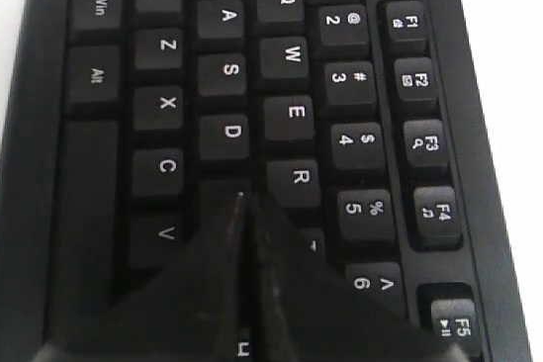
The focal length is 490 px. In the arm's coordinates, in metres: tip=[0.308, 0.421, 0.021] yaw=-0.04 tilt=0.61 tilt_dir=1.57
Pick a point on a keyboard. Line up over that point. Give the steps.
Keyboard: pixel (271, 45)
Where the gripper would land: (246, 252)
Offset right in the image ≈ 0.007 m
Offset up in the image ≈ 0.061 m
Image right, in the arm's axes = (cos(yaw), sin(yaw)) = (cos(-0.04), sin(-0.04)) = (0.999, -0.040)
Image up, in the arm's axes = (-sin(yaw), cos(yaw)) = (0.040, 0.999)
Move = offset right × image right + offset up × image up = 0.007 × (0.999, -0.040) + 0.061 × (0.040, 0.999) = (0.009, 0.061) m
New position = tip + move = (0.308, 0.421) + (0.009, 0.061) = (0.317, 0.482) m
Length of the move = √(0.009² + 0.061²) = 0.062 m
Already lined up (within 0.02 m)? 0.062 ≥ 0.02, so no
